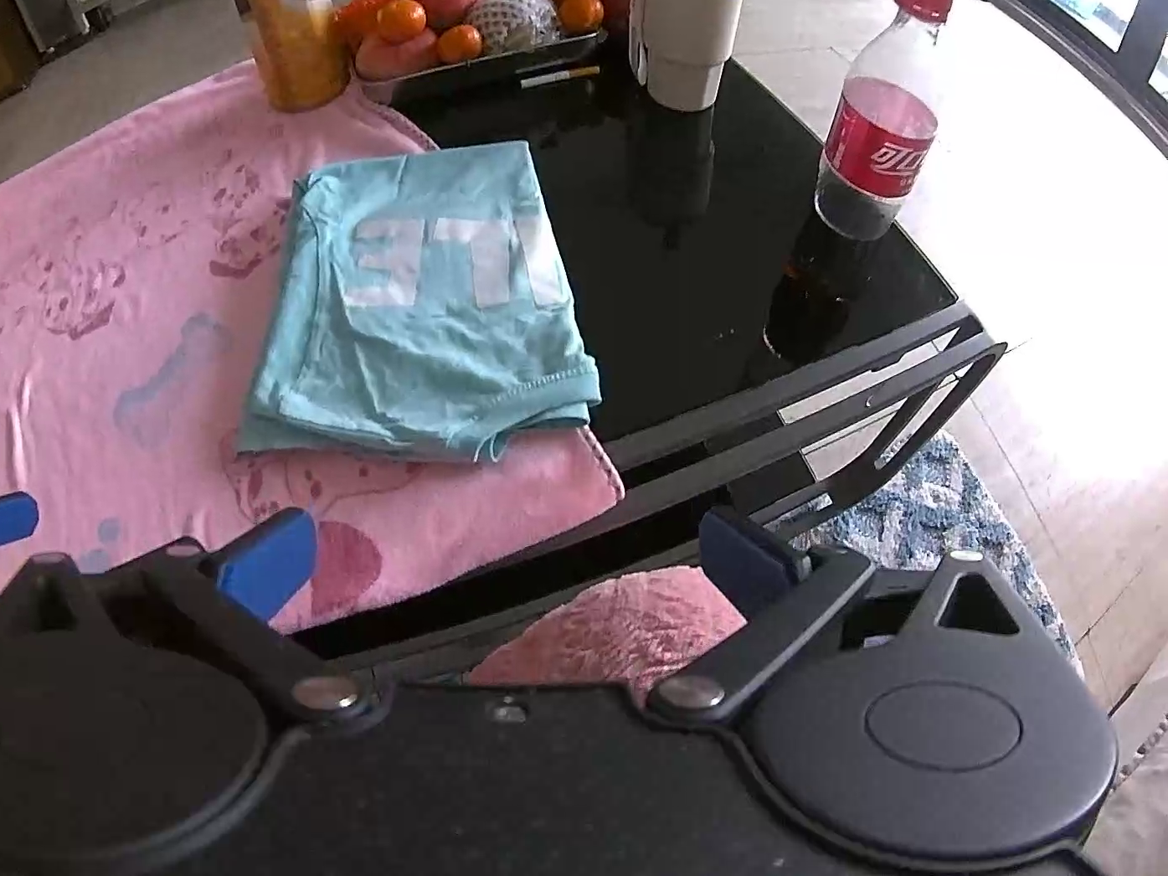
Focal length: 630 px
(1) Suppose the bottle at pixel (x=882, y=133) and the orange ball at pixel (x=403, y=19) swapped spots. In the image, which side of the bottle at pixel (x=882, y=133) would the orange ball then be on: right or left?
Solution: right
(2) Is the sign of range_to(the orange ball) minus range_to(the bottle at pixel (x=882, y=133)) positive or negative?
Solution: positive
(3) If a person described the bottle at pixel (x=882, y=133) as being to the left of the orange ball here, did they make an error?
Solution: yes
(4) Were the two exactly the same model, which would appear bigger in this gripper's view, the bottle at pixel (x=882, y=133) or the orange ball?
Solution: the bottle
